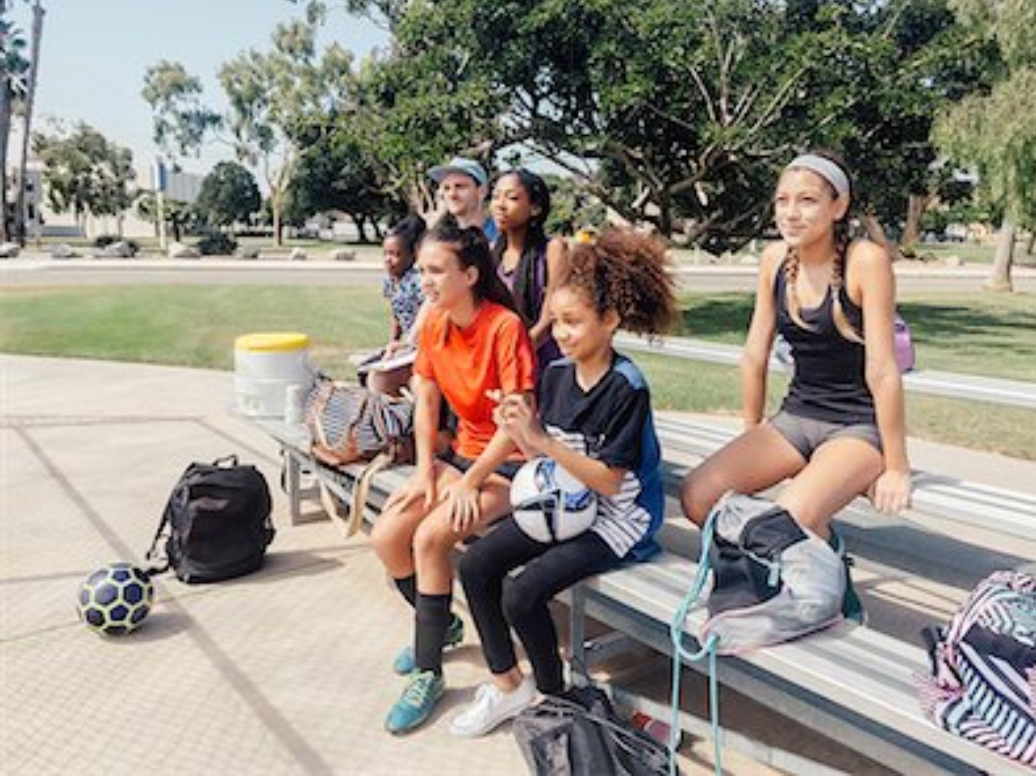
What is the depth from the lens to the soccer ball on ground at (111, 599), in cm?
349.6
